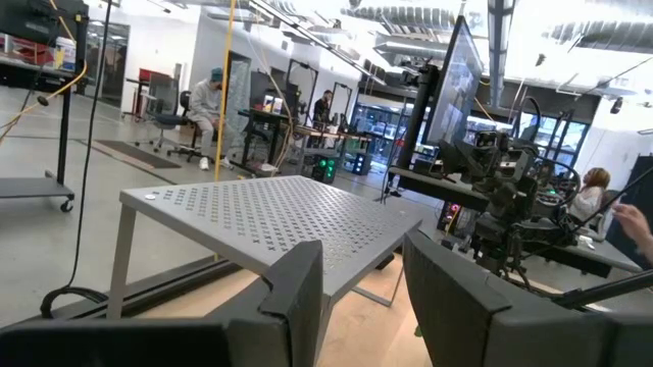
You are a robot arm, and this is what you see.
The camera is separated from the perforated stand near (267,216) by 1.1 ft.
The distance between the lens and the spot at pixel (310,125) is 15.8 ft.
A string stretched from the spot at pixel (471,294) to the perforated stand near (267,216) would measure 1.0 ft.
distance from the spot at pixel (68,152) to the spot at pixel (358,230) is roughly 13.9 ft
The spot at pixel (358,230) is at a depth of 1.2 ft.
From the camera's viewpoint, the closer of the spot at pixel (499,262) and the spot at pixel (471,294) is the spot at pixel (471,294).
The spot at pixel (68,152) sits 11.5 ft from the camera.
